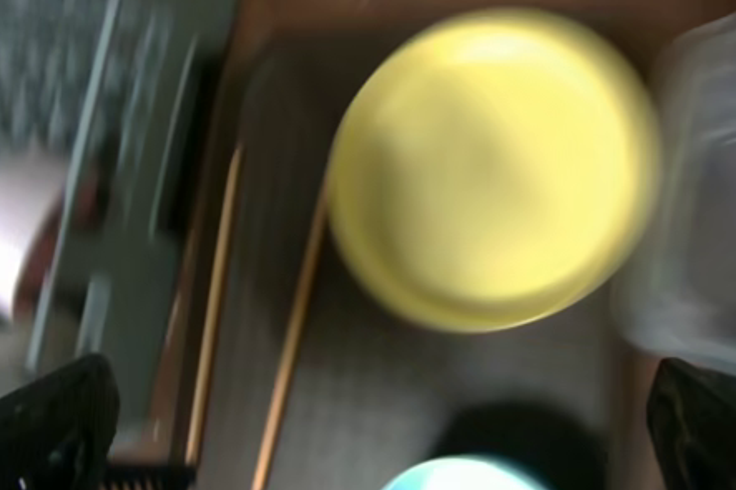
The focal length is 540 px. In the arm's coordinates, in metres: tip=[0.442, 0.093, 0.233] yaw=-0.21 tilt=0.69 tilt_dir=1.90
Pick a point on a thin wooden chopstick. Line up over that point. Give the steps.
Thin wooden chopstick: at (308, 268)
Where the gripper would land: (537, 323)
Error right in the picture ≈ -0.153 m
Error up in the picture ≈ 0.034 m
Picture right, in the arm's axes = (cos(yaw), sin(yaw)) = (cos(-0.21), sin(-0.21)) = (0.978, -0.208)
Picture up, in the arm's axes = (-sin(yaw), cos(yaw)) = (0.208, 0.978)
Move = error right · picture right + error up · picture up = -0.153 · (0.978, -0.208) + 0.034 · (0.208, 0.978) = (-0.143, 0.065) m
Target = tip + move = (0.442, 0.093) + (-0.143, 0.065) = (0.299, 0.158) m
Length of the move = √((-0.143)² + 0.065²) = 0.157 m
Already lined up (within 0.02 m)? 0.157 ≥ 0.02, so no
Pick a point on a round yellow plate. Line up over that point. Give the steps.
Round yellow plate: at (492, 161)
Where the gripper would land: (537, 323)
Error right in the picture ≈ -0.023 m
Error up in the picture ≈ 0.097 m
Picture right, in the arm's axes = (cos(yaw), sin(yaw)) = (cos(-0.21), sin(-0.21)) = (0.978, -0.208)
Picture up, in the arm's axes = (-sin(yaw), cos(yaw)) = (0.208, 0.978)
Move = error right · picture right + error up · picture up = -0.023 · (0.978, -0.208) + 0.097 · (0.208, 0.978) = (-0.002, 0.100) m
Target = tip + move = (0.442, 0.093) + (-0.002, 0.100) = (0.440, 0.193) m
Length of the move = √((-0.002)² + 0.100²) = 0.100 m
Already lined up (within 0.02 m)? 0.100 ≥ 0.02, so no
